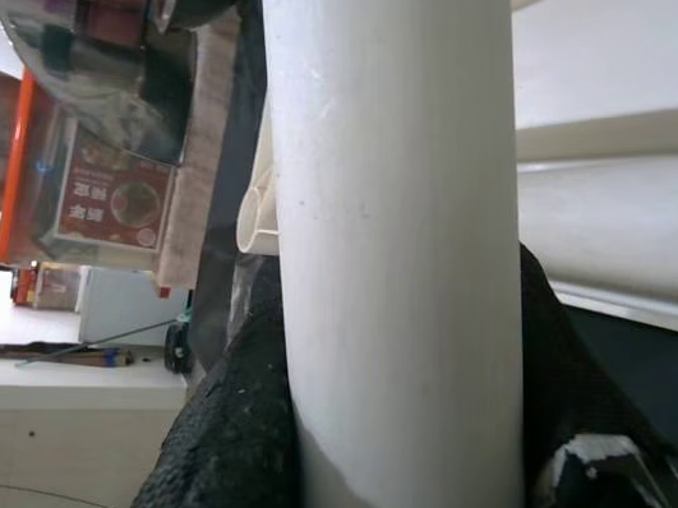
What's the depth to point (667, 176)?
About 13.9 centimetres.
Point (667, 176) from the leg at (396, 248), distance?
About 11.9 centimetres.
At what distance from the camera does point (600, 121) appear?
15.2 centimetres.
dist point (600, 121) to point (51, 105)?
About 93.5 centimetres apart.
